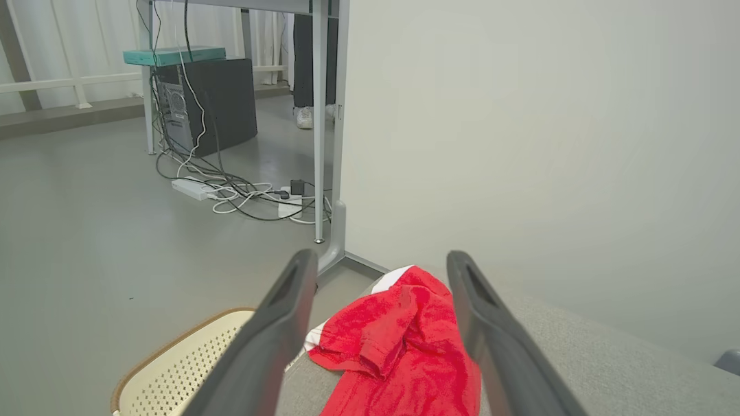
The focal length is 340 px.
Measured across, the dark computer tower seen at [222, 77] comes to 53 cm.
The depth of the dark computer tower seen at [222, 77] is 188 cm.
